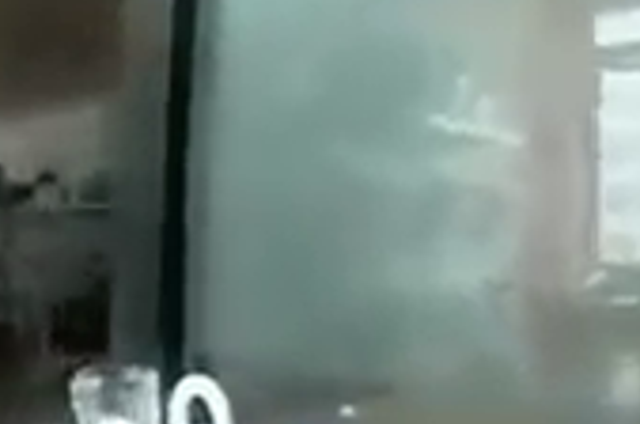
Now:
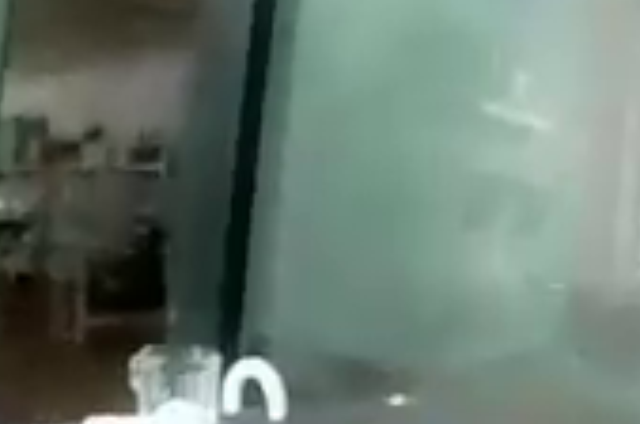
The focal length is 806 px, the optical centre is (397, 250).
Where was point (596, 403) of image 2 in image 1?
[545, 397]
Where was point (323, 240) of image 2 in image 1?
[261, 256]
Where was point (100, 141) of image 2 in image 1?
[52, 184]
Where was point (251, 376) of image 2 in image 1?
[196, 395]
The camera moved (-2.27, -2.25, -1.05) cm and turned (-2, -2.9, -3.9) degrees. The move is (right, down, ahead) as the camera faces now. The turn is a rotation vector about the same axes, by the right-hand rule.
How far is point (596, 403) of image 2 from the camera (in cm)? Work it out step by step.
In image 1: (545, 397)
Lens distortion: too large to triangulate
Estimated depth ≈ 70.6 cm
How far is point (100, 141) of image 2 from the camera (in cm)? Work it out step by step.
In image 1: (52, 184)
Lens distortion: too large to triangulate
Estimated depth ≈ 137.3 cm
